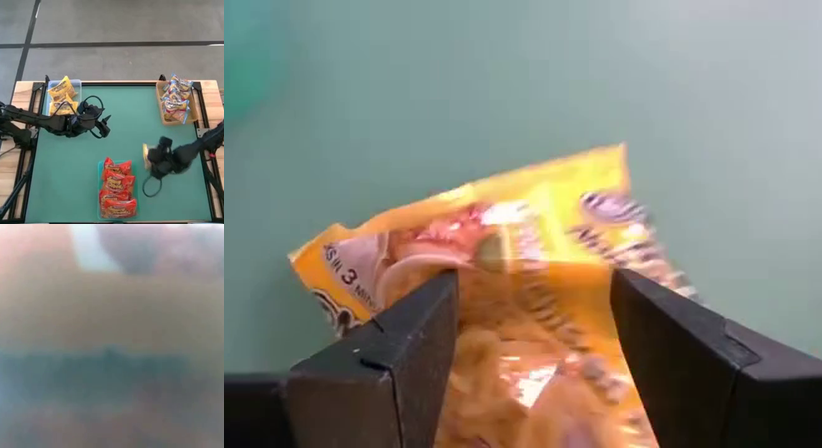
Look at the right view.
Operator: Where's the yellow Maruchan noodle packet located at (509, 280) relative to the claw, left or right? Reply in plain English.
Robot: Going by the photo, left.
